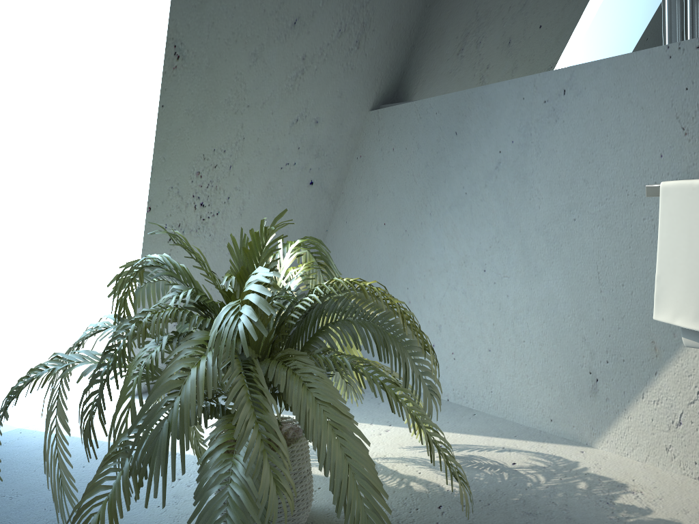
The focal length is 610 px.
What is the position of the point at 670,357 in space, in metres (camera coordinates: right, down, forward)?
(0.93, 0.27, 1.75)

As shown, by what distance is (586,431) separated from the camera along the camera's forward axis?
2.01 m

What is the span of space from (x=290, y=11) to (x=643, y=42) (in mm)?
1130

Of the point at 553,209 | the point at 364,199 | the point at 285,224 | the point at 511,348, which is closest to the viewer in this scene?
the point at 285,224

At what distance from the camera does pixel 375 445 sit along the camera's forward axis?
85.1 inches

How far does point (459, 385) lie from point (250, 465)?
56.5 inches

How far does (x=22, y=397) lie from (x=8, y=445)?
0.49m

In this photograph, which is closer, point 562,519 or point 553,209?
point 562,519

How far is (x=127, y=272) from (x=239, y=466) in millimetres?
678

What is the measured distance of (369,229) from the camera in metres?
2.74

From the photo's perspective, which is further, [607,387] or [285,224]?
[607,387]

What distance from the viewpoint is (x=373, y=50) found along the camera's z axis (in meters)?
2.40

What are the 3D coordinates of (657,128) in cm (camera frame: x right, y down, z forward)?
(85, -37, 167)

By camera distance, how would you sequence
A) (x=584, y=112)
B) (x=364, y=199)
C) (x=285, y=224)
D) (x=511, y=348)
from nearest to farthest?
(x=285, y=224), (x=584, y=112), (x=511, y=348), (x=364, y=199)

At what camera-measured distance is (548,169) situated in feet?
6.45

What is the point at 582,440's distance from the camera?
2028 mm

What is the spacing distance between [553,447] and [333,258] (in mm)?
1393

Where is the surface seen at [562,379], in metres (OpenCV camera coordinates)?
(0.72, 0.40, 2.05)

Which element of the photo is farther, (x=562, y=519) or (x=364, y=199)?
(x=364, y=199)

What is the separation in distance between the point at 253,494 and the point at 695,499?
1254mm

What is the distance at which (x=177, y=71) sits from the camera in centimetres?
199

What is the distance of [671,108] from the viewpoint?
164 centimetres

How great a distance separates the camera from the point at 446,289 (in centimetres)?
242
